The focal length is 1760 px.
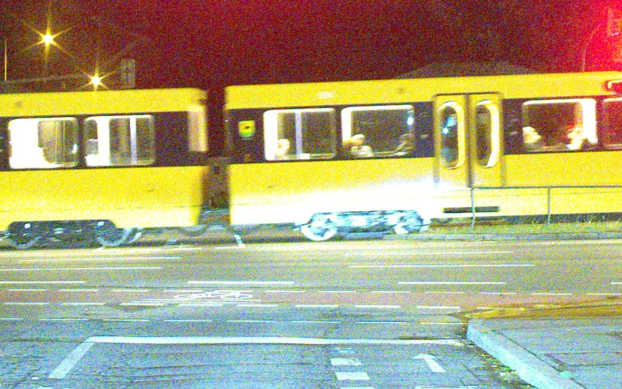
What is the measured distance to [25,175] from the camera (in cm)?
3849

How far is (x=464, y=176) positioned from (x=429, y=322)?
19476 millimetres

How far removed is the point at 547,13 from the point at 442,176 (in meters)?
27.0

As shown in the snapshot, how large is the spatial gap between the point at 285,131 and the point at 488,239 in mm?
5275

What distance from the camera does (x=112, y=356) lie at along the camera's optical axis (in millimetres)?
14466

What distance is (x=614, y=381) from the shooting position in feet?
38.8

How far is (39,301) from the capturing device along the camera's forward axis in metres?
20.8

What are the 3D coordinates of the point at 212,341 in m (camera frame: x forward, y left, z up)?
(16.05, 0.90, -1.34)

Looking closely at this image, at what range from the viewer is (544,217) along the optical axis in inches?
1490

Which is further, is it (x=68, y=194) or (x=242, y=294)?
(x=68, y=194)

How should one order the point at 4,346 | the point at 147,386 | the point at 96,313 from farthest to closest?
the point at 96,313, the point at 4,346, the point at 147,386

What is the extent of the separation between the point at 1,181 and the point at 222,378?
86.8 feet

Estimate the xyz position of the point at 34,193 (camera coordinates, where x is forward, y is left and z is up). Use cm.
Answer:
(3847, 605, 1)

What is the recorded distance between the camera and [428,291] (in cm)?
2293

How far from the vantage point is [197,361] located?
14.2 metres

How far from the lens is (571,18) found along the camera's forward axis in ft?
214

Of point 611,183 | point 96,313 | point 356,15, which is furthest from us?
point 356,15

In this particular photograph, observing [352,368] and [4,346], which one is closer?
[352,368]

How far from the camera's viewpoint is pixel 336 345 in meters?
15.6

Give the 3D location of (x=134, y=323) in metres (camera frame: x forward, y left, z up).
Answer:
(17.88, 1.79, -1.30)

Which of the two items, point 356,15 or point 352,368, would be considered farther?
point 356,15

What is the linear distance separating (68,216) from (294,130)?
17.8ft

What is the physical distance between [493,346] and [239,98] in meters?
23.3
